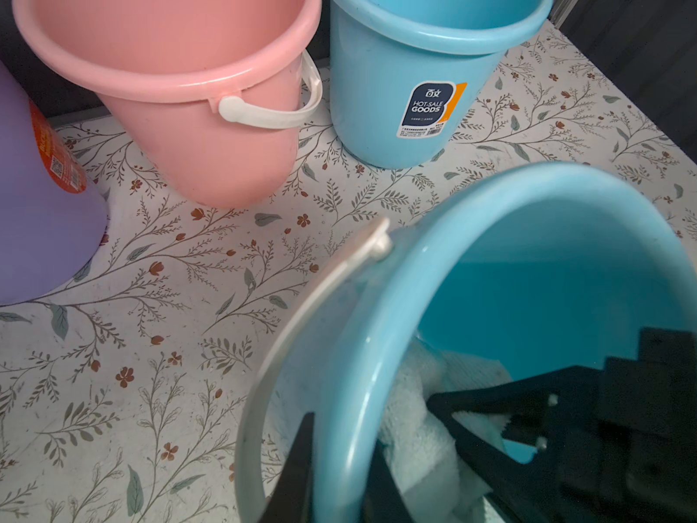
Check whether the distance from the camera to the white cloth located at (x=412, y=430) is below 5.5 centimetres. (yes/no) No
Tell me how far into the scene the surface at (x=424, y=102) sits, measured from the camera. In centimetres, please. About 29.0 centimetres
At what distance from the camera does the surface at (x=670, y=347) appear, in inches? About 4.1 inches
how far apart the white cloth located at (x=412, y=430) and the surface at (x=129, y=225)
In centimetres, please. About 35.8 centimetres
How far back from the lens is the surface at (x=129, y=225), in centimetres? About 32.4 centimetres
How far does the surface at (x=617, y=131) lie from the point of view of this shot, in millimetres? About 490 millimetres
